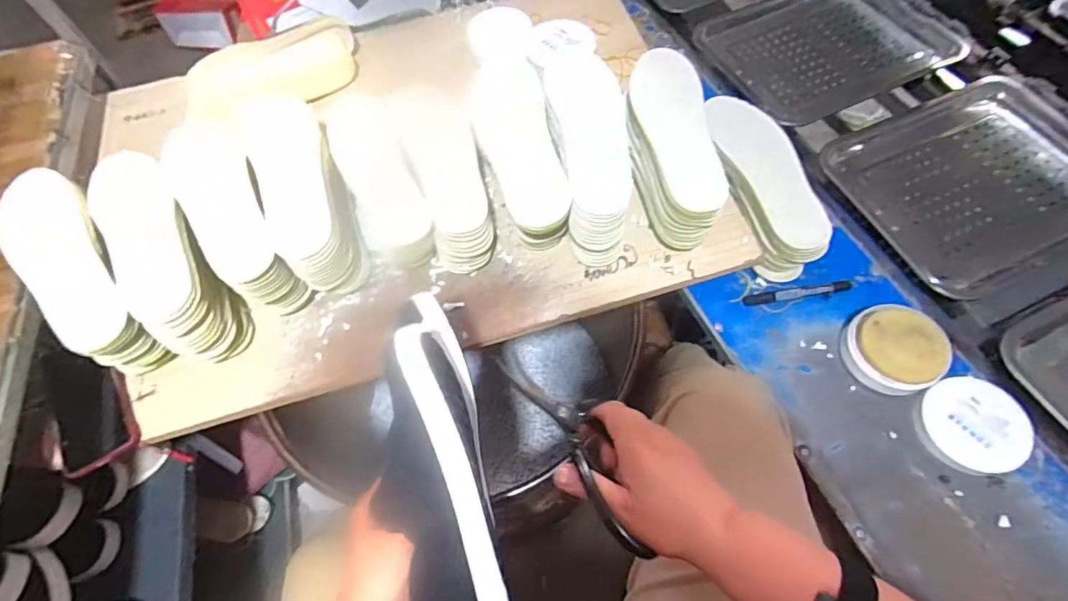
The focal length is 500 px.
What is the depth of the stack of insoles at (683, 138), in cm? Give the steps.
Endpoints: (647, 52), (698, 245)
Physical size ≈ 26.0 cm
Size in pixels = √((698 − 647)² + (245 − 52)²) = 200 px
Distance = focal length × physical size / size in pixels = 500 × 26.0 / 200 = 65.0 cm
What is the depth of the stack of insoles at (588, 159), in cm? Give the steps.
Endpoints: (575, 53), (612, 263)
Physical size ≈ 27.5 cm
Size in pixels = √((612 − 575)² + (263 − 53)²) = 213 px
Distance = focal length × physical size / size in pixels = 500 × 27.5 / 213 = 64.6 cm
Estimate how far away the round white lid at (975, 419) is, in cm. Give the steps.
Endpoints: (915, 420), (1031, 421)
Physical size ≈ 12.9 cm
Size in pixels = √((1031 − 915)² + (421 − 420)²) = 116 px
Distance = focal length × physical size / size in pixels = 500 × 12.9 / 116 = 55.6 cm
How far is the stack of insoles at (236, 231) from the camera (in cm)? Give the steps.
Endpoints: (185, 125), (277, 313)
Physical size ≈ 25.0 cm
Size in pixels = √((277 − 185)² + (313 − 125)²) = 209 px
Distance = focal length × physical size / size in pixels = 500 × 25.0 / 209 = 59.8 cm
